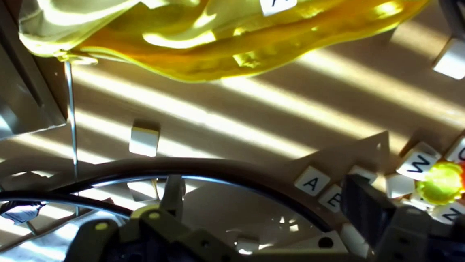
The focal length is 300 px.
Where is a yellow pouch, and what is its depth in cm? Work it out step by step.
Location: (197, 48)
Edges: (21, 41), (348, 41)
Span in the image = 348 − 21 = 327 px
Physical span ≈ 17.2 cm
Distance from the camera = focal length × physical span ÷ span in the image = 300 × 17.2 ÷ 327 = 15.8 cm
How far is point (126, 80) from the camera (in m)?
0.191
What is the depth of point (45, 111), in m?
0.187
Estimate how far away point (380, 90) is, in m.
0.186
